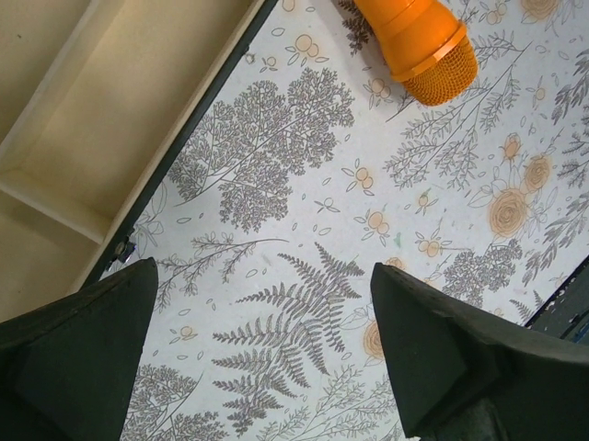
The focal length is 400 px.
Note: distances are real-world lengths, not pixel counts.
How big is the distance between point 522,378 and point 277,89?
0.725ft

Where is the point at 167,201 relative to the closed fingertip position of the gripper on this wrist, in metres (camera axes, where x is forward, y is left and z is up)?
(0.092, 0.067, 0.032)

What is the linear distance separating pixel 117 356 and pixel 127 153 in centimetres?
14.5

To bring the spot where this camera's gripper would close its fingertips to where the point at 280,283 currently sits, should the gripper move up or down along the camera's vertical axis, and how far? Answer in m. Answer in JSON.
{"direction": "down", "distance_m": 0.024}

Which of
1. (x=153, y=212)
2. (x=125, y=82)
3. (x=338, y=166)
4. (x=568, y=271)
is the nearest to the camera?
(x=125, y=82)

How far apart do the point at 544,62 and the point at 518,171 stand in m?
0.086

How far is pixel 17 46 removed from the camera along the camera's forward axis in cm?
19.2

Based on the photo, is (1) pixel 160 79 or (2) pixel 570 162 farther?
(2) pixel 570 162

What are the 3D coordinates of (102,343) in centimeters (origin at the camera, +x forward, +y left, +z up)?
(9.9, 5.0, -3.2)

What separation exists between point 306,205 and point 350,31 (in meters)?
0.117

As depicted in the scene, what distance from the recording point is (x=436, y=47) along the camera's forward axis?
0.761 feet

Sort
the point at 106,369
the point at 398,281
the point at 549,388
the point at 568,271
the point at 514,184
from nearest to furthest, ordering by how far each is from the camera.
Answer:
the point at 549,388
the point at 106,369
the point at 398,281
the point at 514,184
the point at 568,271

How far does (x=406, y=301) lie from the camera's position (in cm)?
11.6

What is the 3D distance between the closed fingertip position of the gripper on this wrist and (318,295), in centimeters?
15.1

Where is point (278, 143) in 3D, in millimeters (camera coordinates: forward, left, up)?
(258, 11, 50)

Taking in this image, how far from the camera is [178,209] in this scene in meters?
0.244

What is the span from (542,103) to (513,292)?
0.537 ft

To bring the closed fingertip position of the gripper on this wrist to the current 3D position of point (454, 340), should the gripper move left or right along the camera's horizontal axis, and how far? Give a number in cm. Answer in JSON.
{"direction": "right", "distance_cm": 4.6}

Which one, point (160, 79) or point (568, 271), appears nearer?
point (160, 79)

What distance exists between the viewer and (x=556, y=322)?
1.298 ft

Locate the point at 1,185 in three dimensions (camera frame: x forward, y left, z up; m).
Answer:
(0.168, 0.131, 0.016)

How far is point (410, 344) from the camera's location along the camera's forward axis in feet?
0.366

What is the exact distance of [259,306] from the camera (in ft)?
0.911

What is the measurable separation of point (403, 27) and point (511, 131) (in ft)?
0.492

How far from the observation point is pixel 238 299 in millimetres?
271

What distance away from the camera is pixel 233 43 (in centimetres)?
19.0

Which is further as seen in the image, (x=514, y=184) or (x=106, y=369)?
(x=514, y=184)
